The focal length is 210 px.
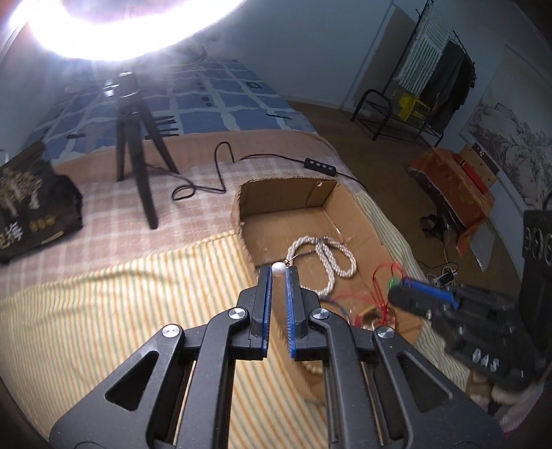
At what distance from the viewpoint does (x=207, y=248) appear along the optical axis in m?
0.26

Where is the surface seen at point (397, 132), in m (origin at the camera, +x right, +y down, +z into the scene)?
(1.363, -0.955, 1.984)

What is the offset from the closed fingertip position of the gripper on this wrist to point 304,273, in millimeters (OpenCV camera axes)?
(37, 38, 137)

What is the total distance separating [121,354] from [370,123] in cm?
225.0

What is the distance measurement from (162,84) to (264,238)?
2.427 feet

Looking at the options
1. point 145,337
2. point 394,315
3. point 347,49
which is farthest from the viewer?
point 347,49

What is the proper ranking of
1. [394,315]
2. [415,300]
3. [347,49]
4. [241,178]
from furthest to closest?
1. [347,49]
2. [241,178]
3. [394,315]
4. [415,300]

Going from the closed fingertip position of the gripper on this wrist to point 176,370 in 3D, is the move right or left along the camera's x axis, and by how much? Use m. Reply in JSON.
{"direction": "left", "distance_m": 0.033}

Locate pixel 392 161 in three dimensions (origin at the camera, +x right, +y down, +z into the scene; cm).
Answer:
(89.8, -43.3, 143.3)

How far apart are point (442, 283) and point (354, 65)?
1.84 metres

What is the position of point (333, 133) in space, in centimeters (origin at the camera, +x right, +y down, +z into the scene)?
(40.9, -60.8, 141.3)

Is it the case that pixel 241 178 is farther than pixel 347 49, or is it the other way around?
pixel 347 49

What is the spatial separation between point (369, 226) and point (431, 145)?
312.2 cm

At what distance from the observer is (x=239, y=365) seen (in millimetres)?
180

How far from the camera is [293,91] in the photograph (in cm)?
155.4

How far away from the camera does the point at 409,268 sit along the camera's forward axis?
0.33 metres

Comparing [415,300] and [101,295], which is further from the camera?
[101,295]

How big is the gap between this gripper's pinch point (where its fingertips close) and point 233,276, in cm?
13.0

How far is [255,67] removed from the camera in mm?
1260

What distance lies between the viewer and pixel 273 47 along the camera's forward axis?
1.16 m

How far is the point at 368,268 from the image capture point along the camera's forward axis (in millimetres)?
279

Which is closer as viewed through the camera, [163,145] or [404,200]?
[163,145]

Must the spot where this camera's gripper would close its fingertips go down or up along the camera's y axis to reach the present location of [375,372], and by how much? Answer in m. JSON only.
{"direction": "down", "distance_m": 0.019}

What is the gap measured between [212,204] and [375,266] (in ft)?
0.82

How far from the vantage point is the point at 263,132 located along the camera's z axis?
47.3cm

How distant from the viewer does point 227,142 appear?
413 millimetres

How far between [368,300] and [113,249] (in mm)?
352
